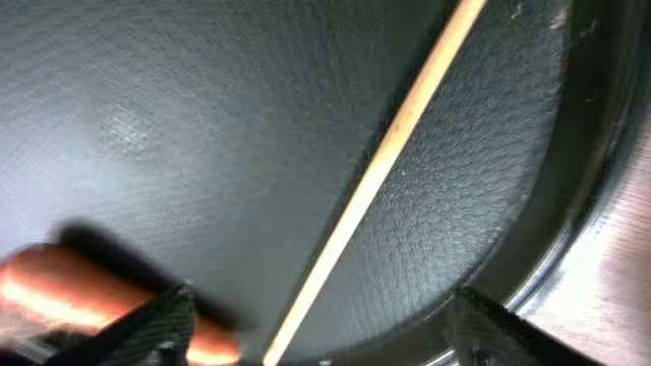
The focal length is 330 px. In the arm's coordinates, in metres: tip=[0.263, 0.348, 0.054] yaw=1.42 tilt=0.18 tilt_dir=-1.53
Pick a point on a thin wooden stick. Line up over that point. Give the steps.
Thin wooden stick: at (387, 156)
Spot straight below the gripper: (346, 203)
Gap right in the image ≈ 0.014 m
Gap up in the image ≈ 0.024 m
Image right, in the arm's axes = (cos(yaw), sin(yaw)) = (cos(1.42), sin(1.42)) = (0.150, 0.989)
Image up, in the arm's axes = (-sin(yaw), cos(yaw)) = (-0.989, 0.150)
Move = gap right · image right + gap up · image up = 0.014 · (0.150, 0.989) + 0.024 · (-0.989, 0.150) = (-0.022, 0.017) m
Goal = tip + move = (0.263, 0.348) + (-0.022, 0.017) = (0.241, 0.365) m
Length of the move = √((-0.022)² + 0.017²) = 0.028 m
Lined up to begin with (within 0.02 m)? 0.028 ≥ 0.02, so no
